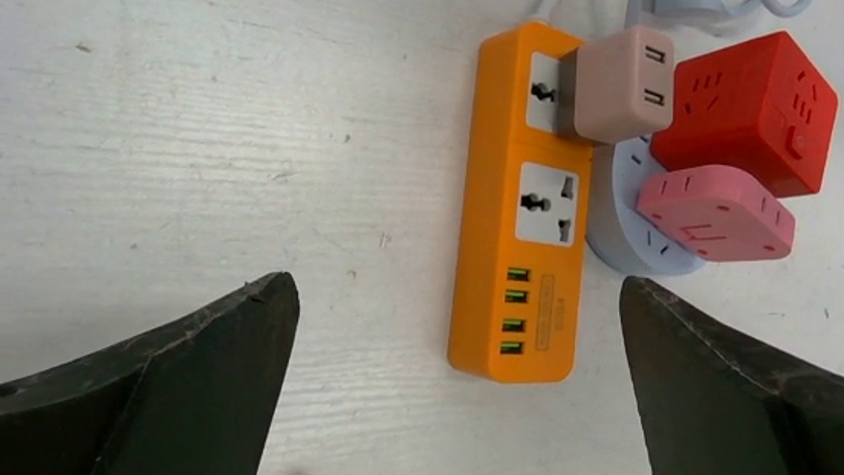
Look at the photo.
(1) What's the plug at (616, 78)'s width? (Unit: mm) A rough figure will do. Tell me briefly.
Solution: 49mm
